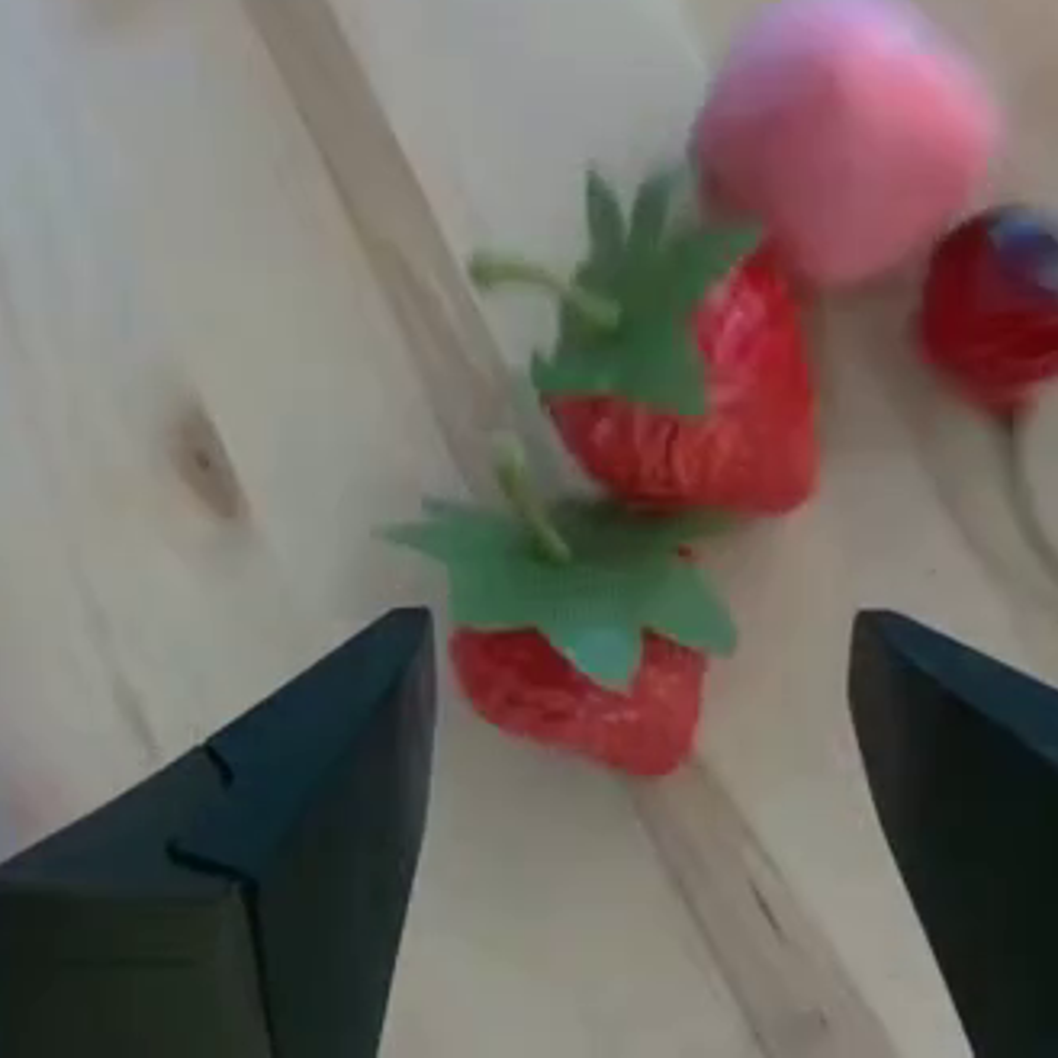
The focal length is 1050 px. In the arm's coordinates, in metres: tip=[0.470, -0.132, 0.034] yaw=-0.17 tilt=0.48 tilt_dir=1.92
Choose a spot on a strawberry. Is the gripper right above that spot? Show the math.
Strawberry: at (673, 381)
Where the gripper would land: (684, 642)
Gap right in the picture ~ 0.000 m
Gap up in the picture ~ 0.029 m
Picture right, in the arm's axes = (cos(yaw), sin(yaw)) = (cos(-0.17), sin(-0.17)) = (0.986, -0.169)
Picture up, in the arm's axes = (-sin(yaw), cos(yaw)) = (0.169, 0.986)
Move = gap right * picture right + gap up * picture up = 0.000 * (0.986, -0.169) + 0.029 * (0.169, 0.986) = (0.005, 0.029) m
Goal = tip + move = (0.470, -0.132) + (0.005, 0.029) = (0.475, -0.103) m
Length of the move = sqrt(0.005**2 + 0.029**2) = 0.029 m
Lined up (within 0.02 m)? 0.029 >= 0.02, so no
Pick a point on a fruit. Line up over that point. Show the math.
Fruit: at (844, 143)
Where the gripper would land: (684, 642)
Gap right in the picture ~ 0.018 m
Gap up in the picture ~ 0.056 m
Picture right, in the arm's axes = (cos(yaw), sin(yaw)) = (cos(-0.17), sin(-0.17)) = (0.986, -0.169)
Picture up, in the arm's axes = (-sin(yaw), cos(yaw)) = (0.169, 0.986)
Move = gap right * picture right + gap up * picture up = 0.018 * (0.986, -0.169) + 0.056 * (0.169, 0.986) = (0.027, 0.052) m
Goal = tip + move = (0.470, -0.132) + (0.027, 0.052) = (0.497, -0.080) m
Length of the move = sqrt(0.027**2 + 0.052**2) = 0.059 m
Lined up already (within 0.02 m)? 0.059 >= 0.02, so no
